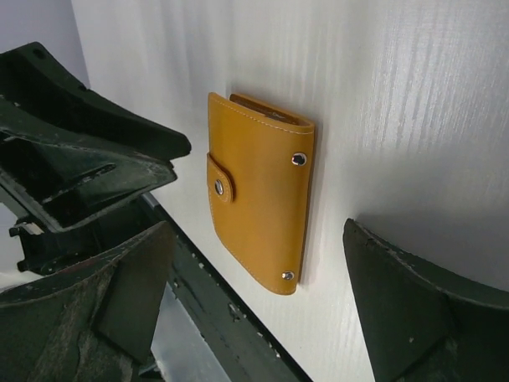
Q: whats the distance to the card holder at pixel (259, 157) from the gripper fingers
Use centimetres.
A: 3.7
